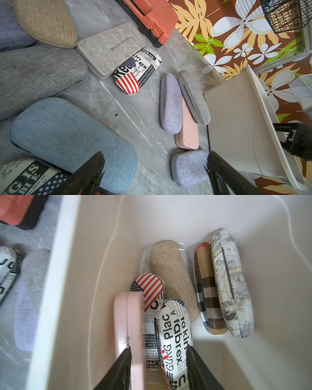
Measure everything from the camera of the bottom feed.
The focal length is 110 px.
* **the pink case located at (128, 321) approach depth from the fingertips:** 3.0 centimetres
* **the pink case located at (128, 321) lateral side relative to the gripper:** Left
